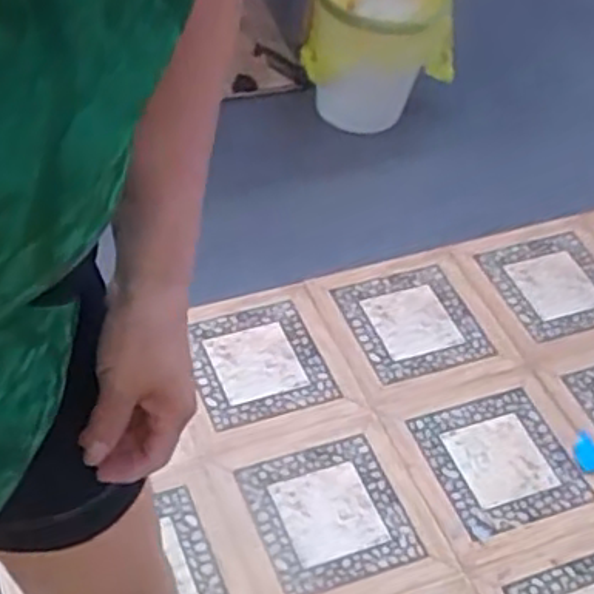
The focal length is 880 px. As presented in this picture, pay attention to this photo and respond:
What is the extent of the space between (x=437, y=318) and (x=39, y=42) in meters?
1.362

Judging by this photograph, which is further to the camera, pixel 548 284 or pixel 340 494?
pixel 548 284

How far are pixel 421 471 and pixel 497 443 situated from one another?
0.149 metres

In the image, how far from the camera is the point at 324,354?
1.496m

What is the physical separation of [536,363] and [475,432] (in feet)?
0.660

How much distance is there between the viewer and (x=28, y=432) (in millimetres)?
451

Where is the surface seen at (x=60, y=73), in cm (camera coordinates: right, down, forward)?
(-7.1, -6.7, 26.7)

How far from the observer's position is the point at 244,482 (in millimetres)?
1331

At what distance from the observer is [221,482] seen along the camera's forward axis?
4.316ft

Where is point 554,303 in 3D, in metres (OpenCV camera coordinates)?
(0.464, 0.014, 1.654)

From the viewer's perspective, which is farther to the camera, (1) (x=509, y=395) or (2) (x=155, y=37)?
(1) (x=509, y=395)

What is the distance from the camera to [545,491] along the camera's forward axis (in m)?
1.368

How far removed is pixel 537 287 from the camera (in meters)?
1.668

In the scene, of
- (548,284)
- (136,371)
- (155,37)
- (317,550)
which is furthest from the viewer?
(548,284)

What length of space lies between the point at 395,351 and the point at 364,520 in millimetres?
323

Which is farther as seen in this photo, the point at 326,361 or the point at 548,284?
the point at 548,284

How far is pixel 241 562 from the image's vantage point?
4.037 ft

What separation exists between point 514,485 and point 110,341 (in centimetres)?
99.9

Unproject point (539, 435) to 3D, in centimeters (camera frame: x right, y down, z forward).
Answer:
(38.7, 22.5, 144.3)

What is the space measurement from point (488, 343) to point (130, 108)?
1335 millimetres

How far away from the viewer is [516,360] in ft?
5.091

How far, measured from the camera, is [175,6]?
0.975 ft

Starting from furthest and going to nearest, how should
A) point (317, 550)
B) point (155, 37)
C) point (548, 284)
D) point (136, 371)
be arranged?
point (548, 284), point (317, 550), point (136, 371), point (155, 37)
